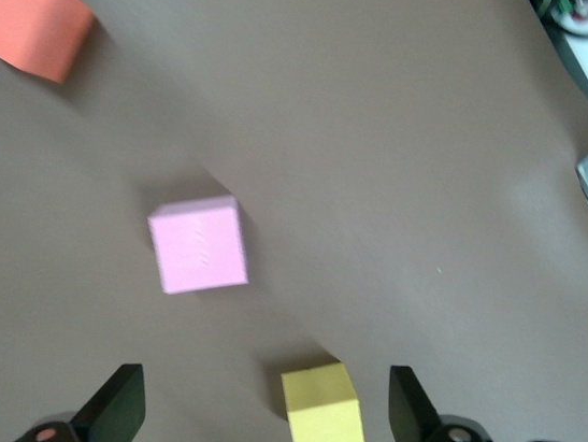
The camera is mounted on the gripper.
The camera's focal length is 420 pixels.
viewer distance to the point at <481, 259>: 41 cm
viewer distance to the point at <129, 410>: 14 cm
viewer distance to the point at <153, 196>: 36 cm
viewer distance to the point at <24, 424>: 39 cm
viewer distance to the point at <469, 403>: 44 cm
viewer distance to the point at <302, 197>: 38 cm
